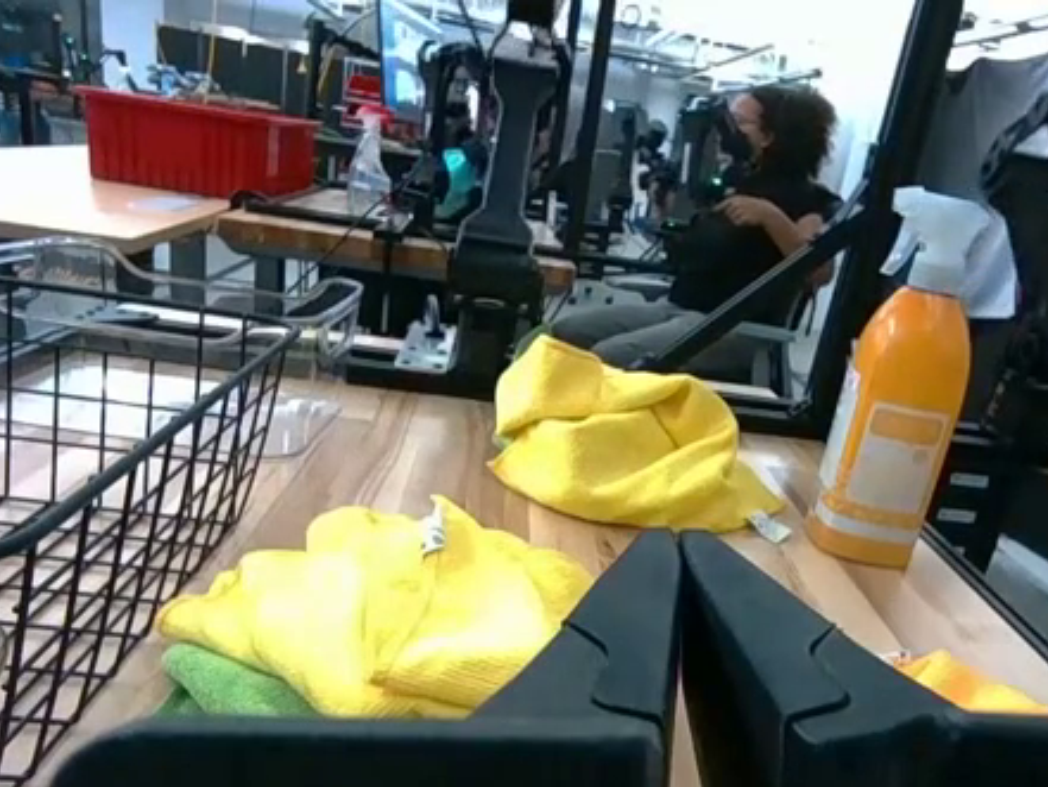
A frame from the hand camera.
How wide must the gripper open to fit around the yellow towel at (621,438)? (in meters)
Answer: 0.116 meters.
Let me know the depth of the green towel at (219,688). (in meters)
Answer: 0.292 meters.
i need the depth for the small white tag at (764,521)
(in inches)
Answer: 23.3 inches.
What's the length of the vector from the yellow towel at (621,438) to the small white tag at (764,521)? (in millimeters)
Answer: 130 millimeters.
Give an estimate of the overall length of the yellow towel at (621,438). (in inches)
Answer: 8.4 inches.
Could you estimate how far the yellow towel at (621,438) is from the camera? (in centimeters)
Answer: 56.2 centimeters.
